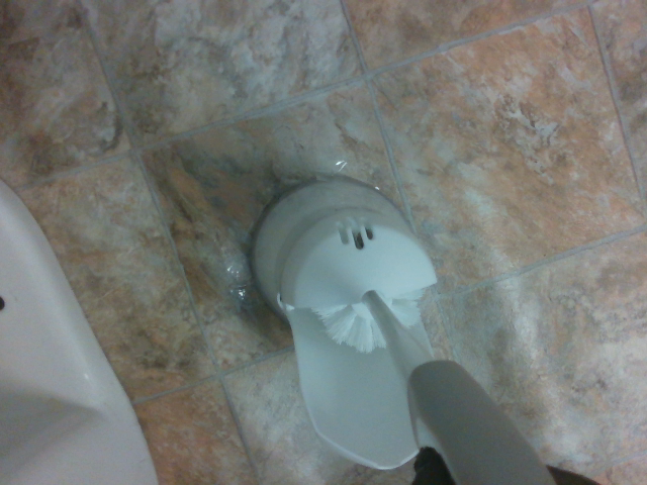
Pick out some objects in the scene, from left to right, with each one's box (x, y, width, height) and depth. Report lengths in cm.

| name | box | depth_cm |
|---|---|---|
| white toilet | [0, 182, 158, 303] | 48.5 |
| white toilet brush holder | [252, 178, 184, 291] | 35.3 |

